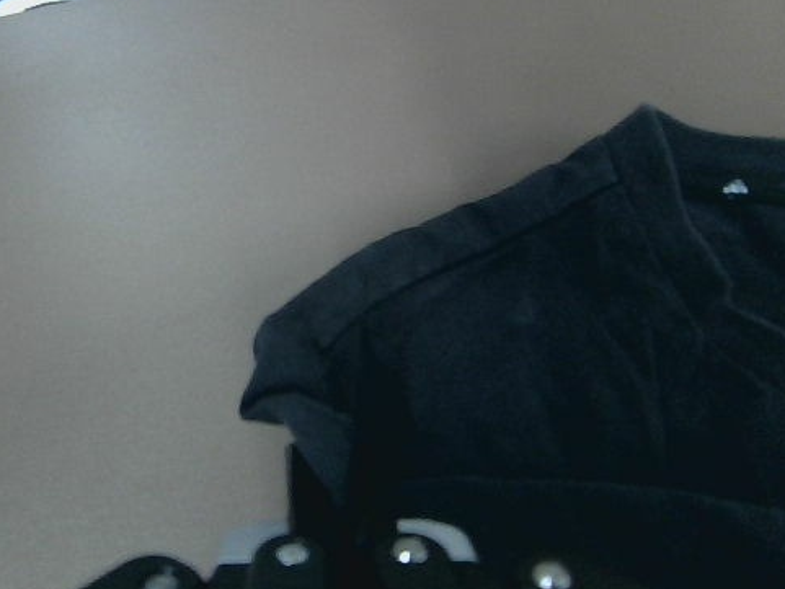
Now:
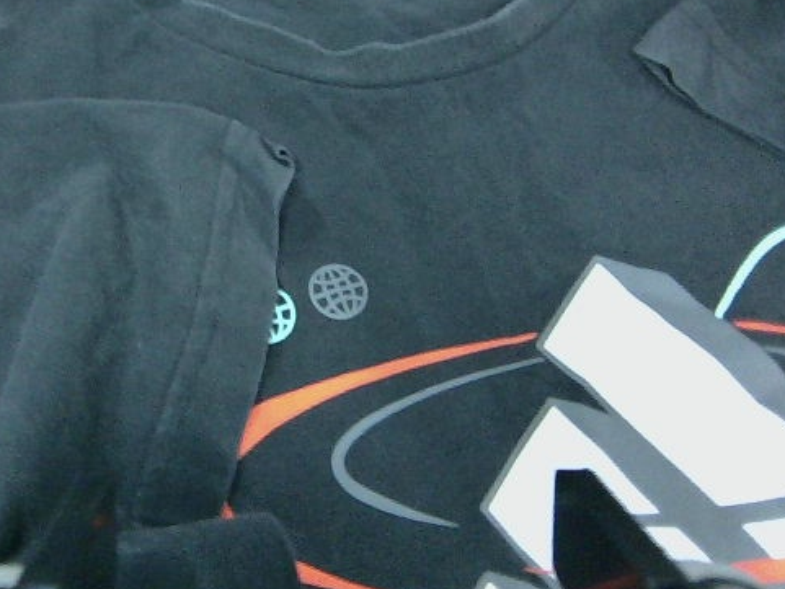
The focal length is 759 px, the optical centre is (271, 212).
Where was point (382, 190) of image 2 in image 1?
out of view
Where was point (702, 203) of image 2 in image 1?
out of view
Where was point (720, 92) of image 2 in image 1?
out of view
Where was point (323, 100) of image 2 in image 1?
out of view
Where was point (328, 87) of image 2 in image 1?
out of view
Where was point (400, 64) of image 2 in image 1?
out of view
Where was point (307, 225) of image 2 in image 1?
out of view
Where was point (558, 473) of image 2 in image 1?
out of view
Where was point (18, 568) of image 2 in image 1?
on the gripper
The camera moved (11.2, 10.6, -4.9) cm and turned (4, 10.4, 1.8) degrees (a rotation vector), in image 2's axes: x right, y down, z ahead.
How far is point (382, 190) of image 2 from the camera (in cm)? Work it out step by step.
In image 1: out of view, so can't triangulate
Depth by eye ≈ 26.8 cm
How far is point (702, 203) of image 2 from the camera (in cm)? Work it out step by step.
In image 1: out of view, so can't triangulate
Depth by eye ≈ 27.4 cm
